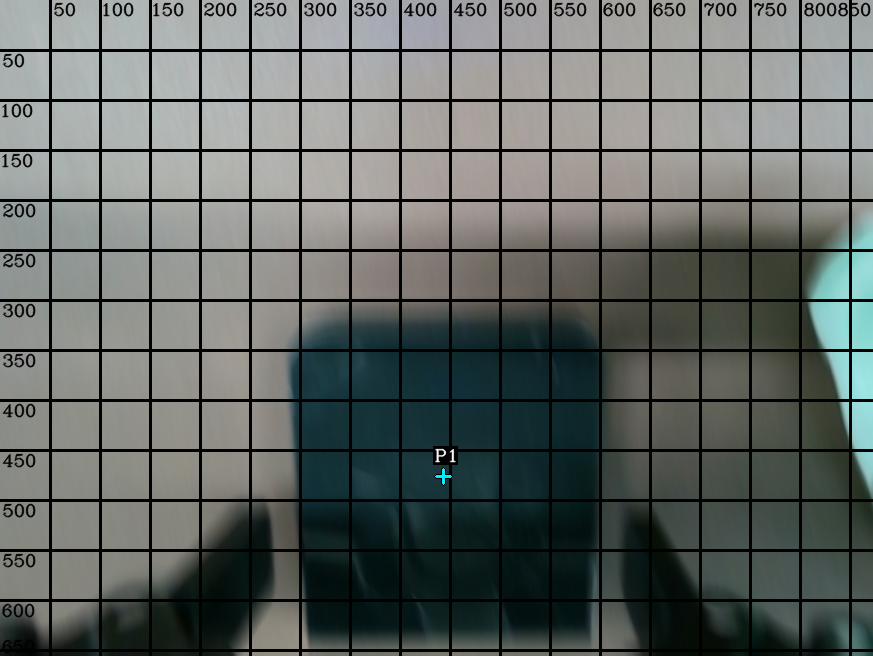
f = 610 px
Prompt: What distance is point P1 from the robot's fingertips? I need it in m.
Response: 0.031

